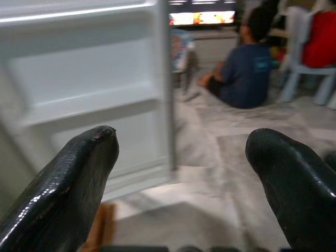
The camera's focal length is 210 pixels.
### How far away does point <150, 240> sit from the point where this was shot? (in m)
I'd estimate 0.869 metres.

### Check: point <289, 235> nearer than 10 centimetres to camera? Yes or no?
yes

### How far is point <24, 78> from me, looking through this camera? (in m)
About 0.474 metres from the camera.

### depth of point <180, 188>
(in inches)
Its depth is about 40.9 inches.

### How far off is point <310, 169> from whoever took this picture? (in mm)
Maybe 67 millimetres.

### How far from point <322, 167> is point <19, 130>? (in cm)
Estimated: 62.4 centimetres.

